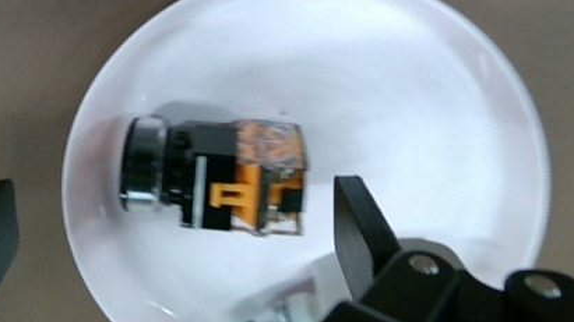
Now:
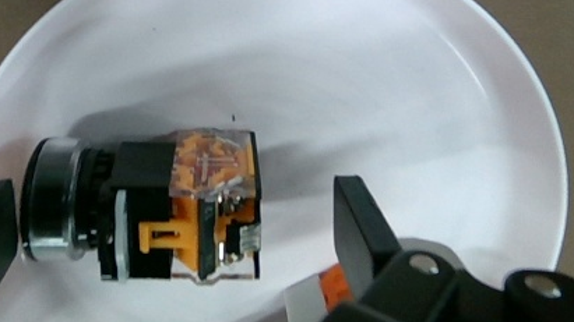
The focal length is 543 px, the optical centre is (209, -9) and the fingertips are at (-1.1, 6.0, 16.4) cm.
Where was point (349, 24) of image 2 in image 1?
[378, 43]
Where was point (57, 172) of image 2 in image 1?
[148, 142]
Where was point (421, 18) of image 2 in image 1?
[434, 42]
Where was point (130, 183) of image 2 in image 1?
[207, 151]
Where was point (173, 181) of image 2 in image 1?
[238, 153]
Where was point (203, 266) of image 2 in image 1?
[258, 221]
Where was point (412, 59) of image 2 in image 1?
[427, 74]
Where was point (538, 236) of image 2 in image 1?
[525, 226]
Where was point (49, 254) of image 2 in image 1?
[139, 206]
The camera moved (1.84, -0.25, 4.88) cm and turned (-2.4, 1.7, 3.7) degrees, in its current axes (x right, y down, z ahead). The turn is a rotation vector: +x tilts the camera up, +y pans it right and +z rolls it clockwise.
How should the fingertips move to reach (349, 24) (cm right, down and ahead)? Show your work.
Same point in image 1: (378, 43)
Lens distortion: small, but the parallax is too slight for a reliable depth
Estimated depth ≈ 16.6 cm
Right of the camera = (x - centre x) · depth / focal length = (349 - 209) · 16.6 / 543 = 4.3 cm
Down from the camera = (y - centre y) · depth / focal length = (24 - (-9)) · 16.6 / 543 = 1.0 cm
Offset = (right, down, depth) - fingertips = (4.3, 1.0, 16.6) - (-1.1, 6.0, 16.4) = (5.4, -5.0, 0.2) cm
Between the fingers? no
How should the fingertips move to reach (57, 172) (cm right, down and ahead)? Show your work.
Same point in image 1: (148, 142)
Lens distortion: small
With the camera's turn undone = (148, 142) rotated by (2.4, -1.7, -3.7) degrees = (141, 122)
Shift in x = 141 - 57 = 84 px
Pixels from centre = 141 - 209 = -68 px
Depth = (focal length · move right - pixels from centre · move ahead) / shift = (543 · 1.84 - (-68) · 4.88) / 84 = (999.12 - (-331.84)) / 84 = 1330.96 / 84 = 15.8 cm
Right of the camera = (x - centre x) · depth / focal length = (57 - 209) · 15.8 / 543 = -4.4 cm
Down from the camera = (y - centre y) · depth / focal length = (172 - (-9)) · 15.8 / 543 = 5.3 cm
Offset = (right, down, depth) - fingertips = (-4.4, 5.3, 15.8) - (-1.1, 6.0, 16.4) = (-3.3, -0.7, -0.6) cm
Between the fingers? maybe
